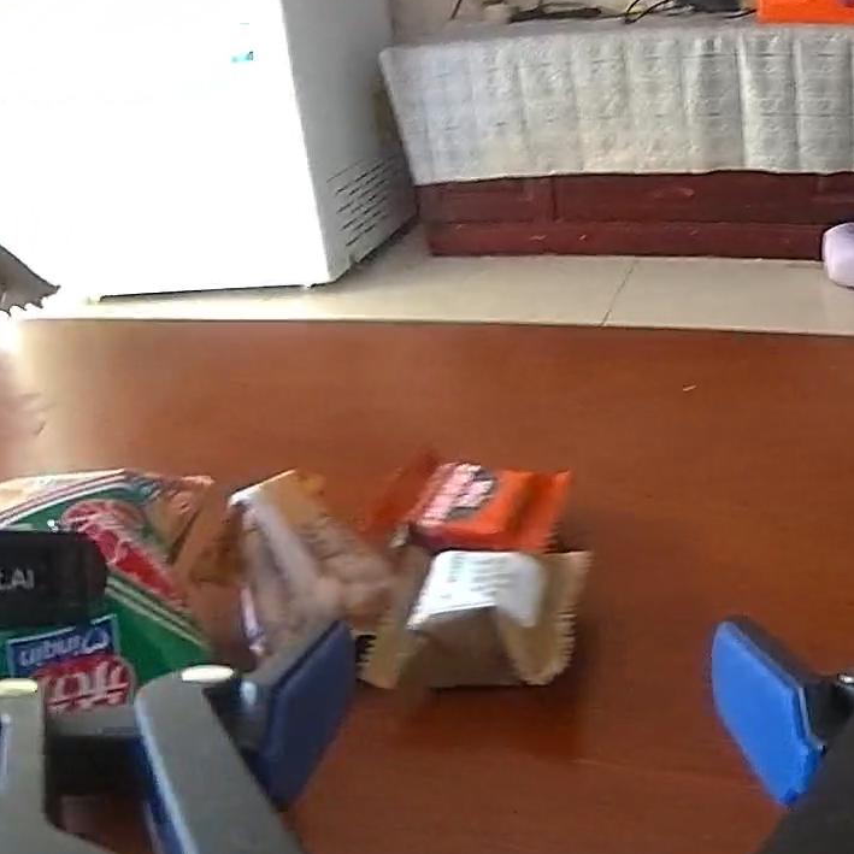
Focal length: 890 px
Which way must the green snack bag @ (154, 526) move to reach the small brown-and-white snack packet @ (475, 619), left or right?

Right

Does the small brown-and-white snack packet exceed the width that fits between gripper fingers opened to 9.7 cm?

No

